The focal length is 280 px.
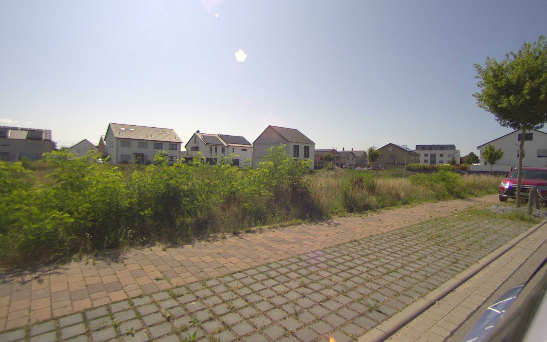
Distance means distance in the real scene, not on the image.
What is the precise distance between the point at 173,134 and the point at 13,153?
4435cm

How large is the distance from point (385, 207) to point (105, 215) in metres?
7.92

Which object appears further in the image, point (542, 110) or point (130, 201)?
point (542, 110)

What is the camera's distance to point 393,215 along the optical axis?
8045 mm

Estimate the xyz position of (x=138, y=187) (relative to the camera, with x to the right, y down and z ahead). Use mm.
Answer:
(-2442, 349, 5262)

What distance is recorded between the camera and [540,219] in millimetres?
8196

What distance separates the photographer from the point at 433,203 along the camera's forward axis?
10550 millimetres

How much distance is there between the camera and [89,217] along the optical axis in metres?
4.64

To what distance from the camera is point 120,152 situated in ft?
196

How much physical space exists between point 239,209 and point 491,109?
1057 cm

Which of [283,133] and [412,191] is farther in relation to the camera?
[283,133]

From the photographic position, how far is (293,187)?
811 cm

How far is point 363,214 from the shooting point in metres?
7.87

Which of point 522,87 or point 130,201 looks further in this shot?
point 522,87

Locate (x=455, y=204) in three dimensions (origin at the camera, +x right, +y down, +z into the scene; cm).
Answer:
(712, 134, 1082)

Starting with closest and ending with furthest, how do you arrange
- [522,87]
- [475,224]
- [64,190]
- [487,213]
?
[64,190] < [475,224] < [487,213] < [522,87]

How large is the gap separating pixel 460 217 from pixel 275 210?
5.37 metres

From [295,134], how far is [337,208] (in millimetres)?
54132

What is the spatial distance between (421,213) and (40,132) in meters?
98.6

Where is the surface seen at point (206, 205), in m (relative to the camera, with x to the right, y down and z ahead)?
(-1.40, 0.81, 6.30)

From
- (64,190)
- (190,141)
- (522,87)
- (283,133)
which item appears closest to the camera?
(64,190)

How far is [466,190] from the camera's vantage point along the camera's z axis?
1527cm

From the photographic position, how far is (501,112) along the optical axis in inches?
413
